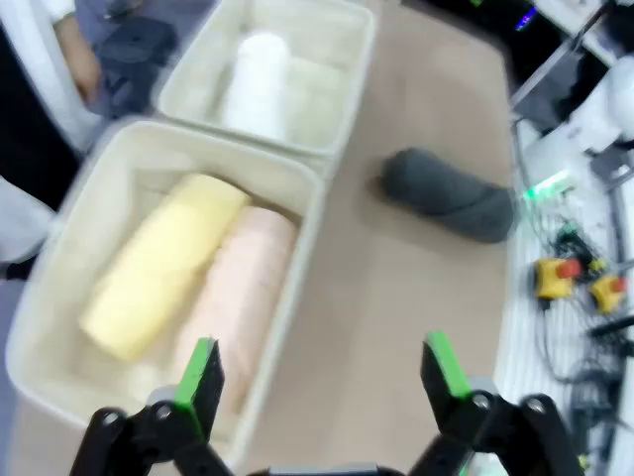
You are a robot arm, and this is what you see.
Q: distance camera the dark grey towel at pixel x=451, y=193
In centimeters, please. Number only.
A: 44.7
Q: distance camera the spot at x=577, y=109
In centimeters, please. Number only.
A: 61.5
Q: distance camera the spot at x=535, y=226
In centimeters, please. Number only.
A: 73.0
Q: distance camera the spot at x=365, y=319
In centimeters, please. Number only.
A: 43.4
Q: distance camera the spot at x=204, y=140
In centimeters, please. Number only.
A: 32.6
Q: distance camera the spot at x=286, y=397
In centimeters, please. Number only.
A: 38.3
